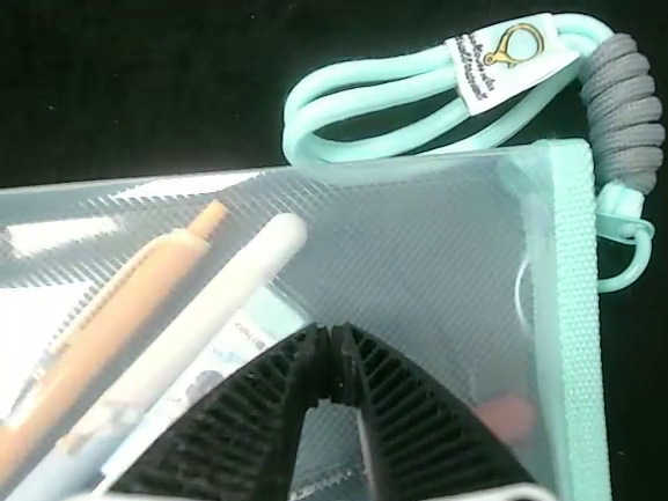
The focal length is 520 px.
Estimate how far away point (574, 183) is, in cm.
13.0
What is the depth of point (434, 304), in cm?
14.5
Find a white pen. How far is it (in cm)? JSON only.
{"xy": [197, 324], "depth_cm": 13.9}
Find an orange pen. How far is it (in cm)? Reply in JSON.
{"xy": [104, 336], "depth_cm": 13.8}
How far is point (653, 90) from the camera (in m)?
0.135
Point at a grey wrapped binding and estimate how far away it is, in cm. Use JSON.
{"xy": [625, 98], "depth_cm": 13.4}
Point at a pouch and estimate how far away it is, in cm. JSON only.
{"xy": [575, 347], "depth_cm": 13.3}
